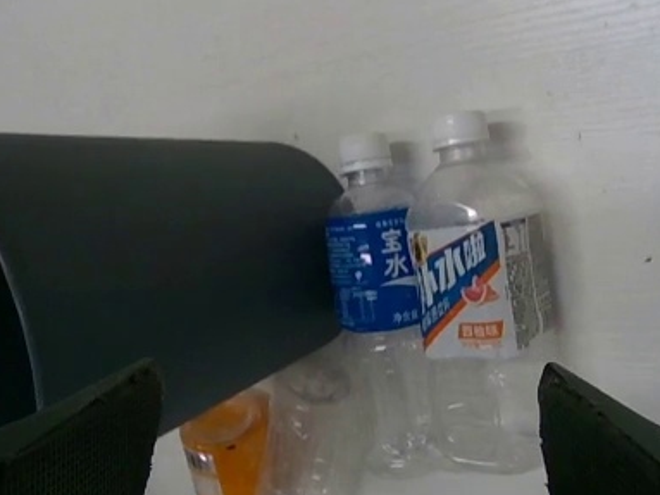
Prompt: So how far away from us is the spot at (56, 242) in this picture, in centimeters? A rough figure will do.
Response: It's 29 cm away.

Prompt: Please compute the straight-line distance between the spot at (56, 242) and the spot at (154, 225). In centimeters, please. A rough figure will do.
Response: The distance is about 5 cm.

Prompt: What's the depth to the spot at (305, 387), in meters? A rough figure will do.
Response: I'd estimate 0.50 m.

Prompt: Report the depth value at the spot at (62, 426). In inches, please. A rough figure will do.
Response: Estimated at 4 in.

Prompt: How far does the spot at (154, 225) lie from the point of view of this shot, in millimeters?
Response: About 331 mm.

